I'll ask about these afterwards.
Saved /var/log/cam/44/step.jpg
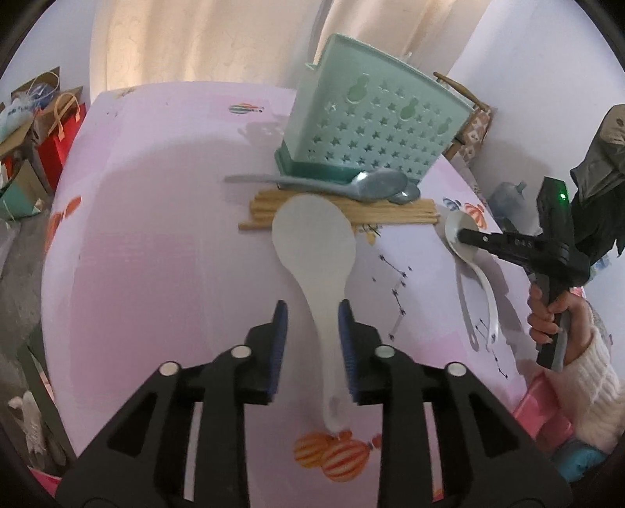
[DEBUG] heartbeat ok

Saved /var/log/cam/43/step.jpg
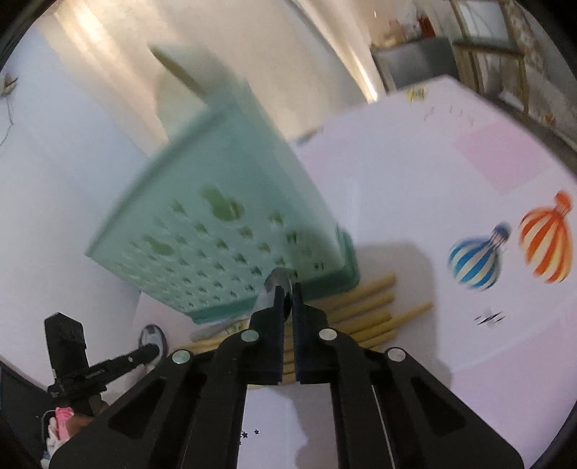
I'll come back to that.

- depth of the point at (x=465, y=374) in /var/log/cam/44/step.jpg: 61 millimetres
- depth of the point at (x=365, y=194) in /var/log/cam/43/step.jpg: 206 millimetres
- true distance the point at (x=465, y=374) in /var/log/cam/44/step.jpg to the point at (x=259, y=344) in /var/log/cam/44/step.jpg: 76 millimetres
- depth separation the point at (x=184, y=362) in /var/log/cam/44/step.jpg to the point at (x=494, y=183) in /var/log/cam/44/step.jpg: 1360 millimetres
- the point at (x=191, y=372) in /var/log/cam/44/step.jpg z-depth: 68 millimetres
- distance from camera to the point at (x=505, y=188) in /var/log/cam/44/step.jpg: 1360 millimetres
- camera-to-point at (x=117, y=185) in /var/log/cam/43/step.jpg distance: 1107 millimetres
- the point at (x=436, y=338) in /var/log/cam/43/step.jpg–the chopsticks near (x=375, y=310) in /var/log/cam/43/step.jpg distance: 49 millimetres
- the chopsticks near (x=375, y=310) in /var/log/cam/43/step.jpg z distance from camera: 140 millimetres
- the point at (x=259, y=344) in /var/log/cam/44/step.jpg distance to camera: 85 millimetres
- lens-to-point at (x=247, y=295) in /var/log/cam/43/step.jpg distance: 167 millimetres
